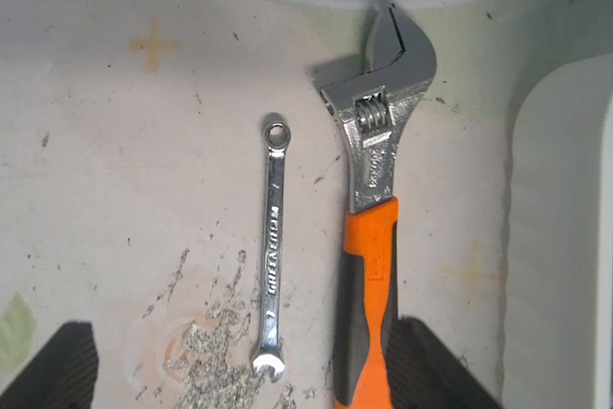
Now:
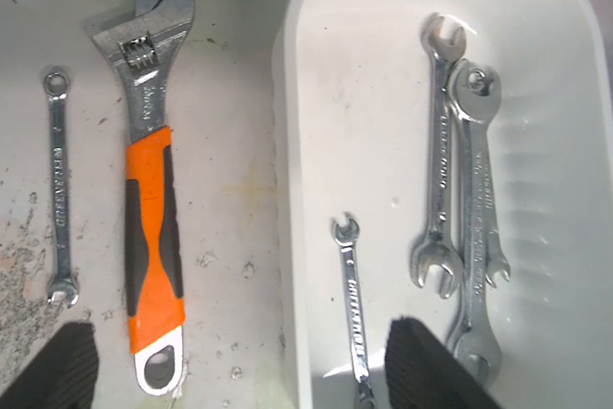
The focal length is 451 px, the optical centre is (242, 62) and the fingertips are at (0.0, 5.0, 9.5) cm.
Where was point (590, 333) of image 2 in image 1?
out of view
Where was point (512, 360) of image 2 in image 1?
out of view
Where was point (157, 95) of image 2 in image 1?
[387, 161]
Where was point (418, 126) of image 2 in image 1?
out of view
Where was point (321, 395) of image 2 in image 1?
out of view
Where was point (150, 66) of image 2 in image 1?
[381, 127]
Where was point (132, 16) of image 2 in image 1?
[365, 68]
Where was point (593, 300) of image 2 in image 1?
out of view
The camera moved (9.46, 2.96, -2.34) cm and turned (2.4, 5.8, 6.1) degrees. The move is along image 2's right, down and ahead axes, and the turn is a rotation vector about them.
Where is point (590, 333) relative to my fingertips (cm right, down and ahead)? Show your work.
Match in image 1: out of view, so can't triangulate
Estimated depth ≈ 22.1 cm
Right of the camera ≈ 17.2 cm
Down from the camera ≈ 12.4 cm
Offset = (right, down, depth) − fingertips = (17.2, 12.4, 22.1) − (0.0, 5.0, 9.5) = (17.2, 7.4, 12.6) cm
Between the fingers? no
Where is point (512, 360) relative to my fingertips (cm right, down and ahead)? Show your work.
Match in image 1: out of view, so can't triangulate
Estimated depth ≈ 25.8 cm
Right of the camera ≈ 15.5 cm
Down from the camera ≈ 16.0 cm
Offset = (right, down, depth) − fingertips = (15.5, 16.0, 25.8) − (0.0, 5.0, 9.5) = (15.5, 11.0, 16.3) cm
Between the fingers? no
